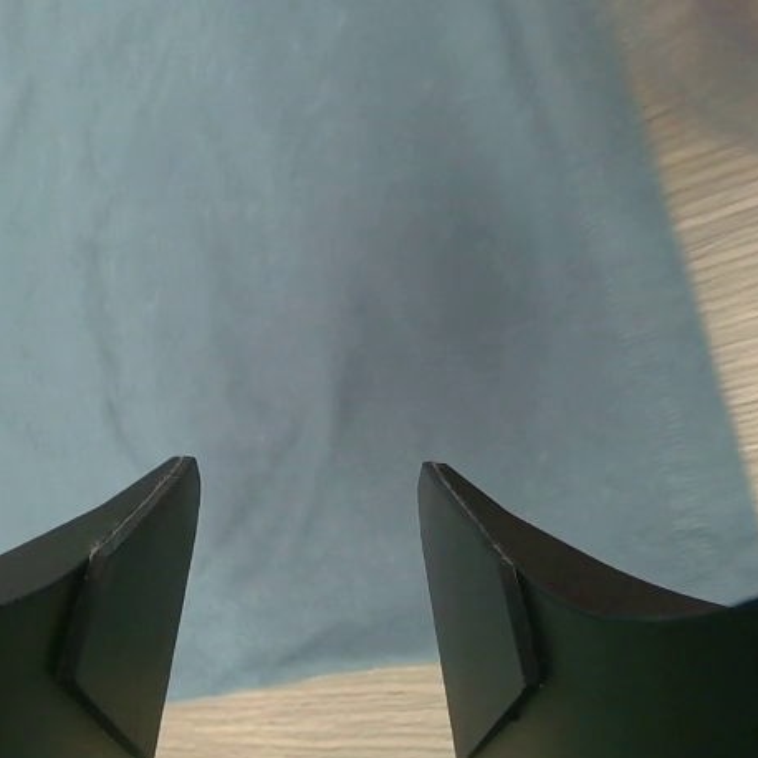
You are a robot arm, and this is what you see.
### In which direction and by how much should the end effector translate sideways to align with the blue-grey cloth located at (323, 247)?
5 mm to the right.

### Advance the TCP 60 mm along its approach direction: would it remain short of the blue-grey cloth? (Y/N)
Y.

